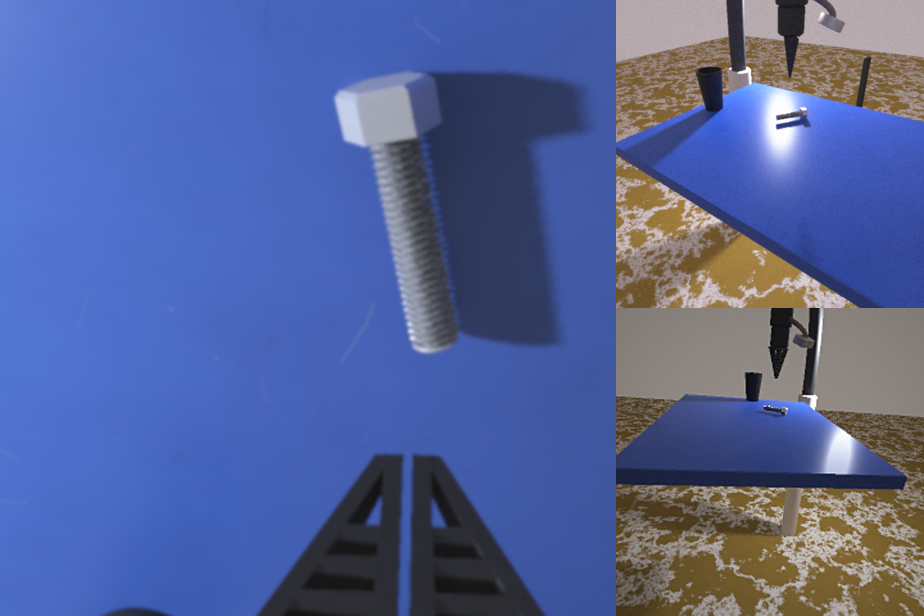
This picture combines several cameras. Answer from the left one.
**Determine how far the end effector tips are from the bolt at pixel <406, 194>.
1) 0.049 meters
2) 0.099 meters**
2)

